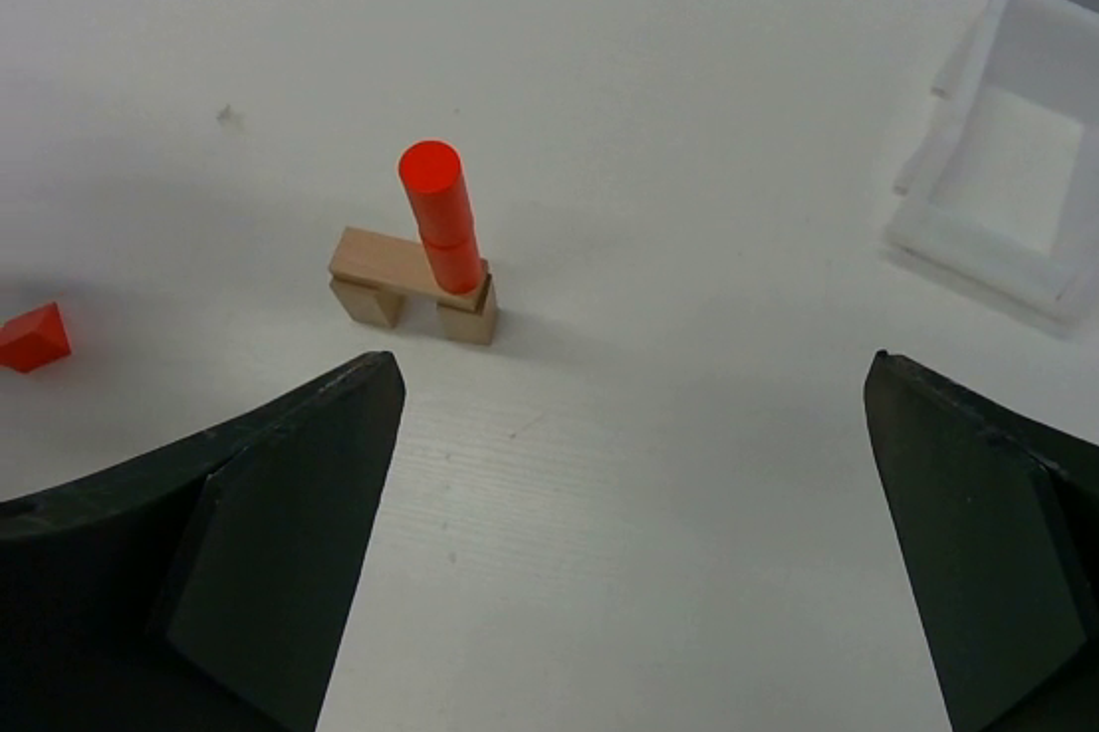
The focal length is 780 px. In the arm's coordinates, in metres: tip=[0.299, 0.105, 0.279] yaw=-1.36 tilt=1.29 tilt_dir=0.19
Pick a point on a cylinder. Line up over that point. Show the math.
Cylinder: at (429, 169)
Where the gripper would land: (586, 530)
Gap right in the image ~ -0.068 m
Gap up in the image ~ 0.115 m
Image right, in the arm's axes = (cos(yaw), sin(yaw)) = (cos(-1.36), sin(-1.36)) = (0.209, -0.978)
Image up, in the arm's axes = (-sin(yaw), cos(yaw)) = (0.978, 0.209)
Move = gap right * image right + gap up * image up = -0.068 * (0.209, -0.978) + 0.115 * (0.978, 0.209) = (0.098, 0.091) m
Goal = tip + move = (0.299, 0.105) + (0.098, 0.091) = (0.397, 0.196) m
Length of the move = sqrt(0.098**2 + 0.091**2) = 0.134 m
Already lined up (within 0.02 m)? 0.134 >= 0.02, so no
